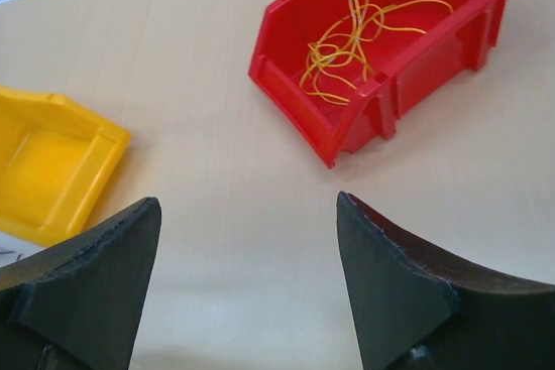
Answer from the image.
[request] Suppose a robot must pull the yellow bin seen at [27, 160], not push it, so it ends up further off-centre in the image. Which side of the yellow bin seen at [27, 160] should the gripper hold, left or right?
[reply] left
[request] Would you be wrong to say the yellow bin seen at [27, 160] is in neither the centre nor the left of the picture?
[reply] yes
